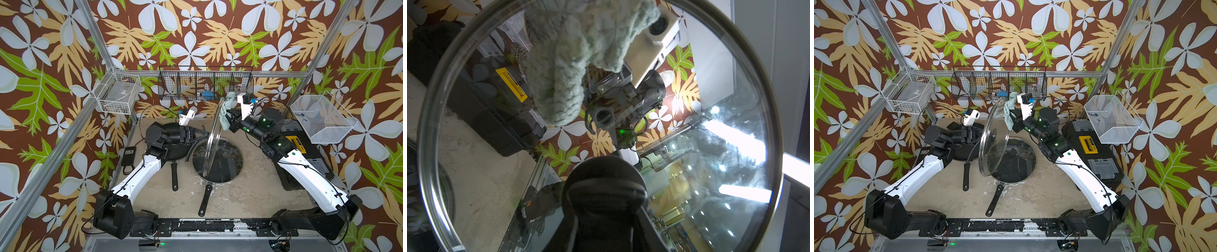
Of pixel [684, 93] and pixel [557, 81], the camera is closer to pixel [557, 81].
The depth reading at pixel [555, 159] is 32 in.
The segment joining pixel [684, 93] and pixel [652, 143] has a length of 12 in.
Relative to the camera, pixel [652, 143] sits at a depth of 34 in.
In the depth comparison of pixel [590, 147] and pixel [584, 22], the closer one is pixel [584, 22].
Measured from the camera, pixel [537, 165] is 28 in away.
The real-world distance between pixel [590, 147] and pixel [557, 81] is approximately 28 in.
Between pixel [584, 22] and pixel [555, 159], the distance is 32 in.
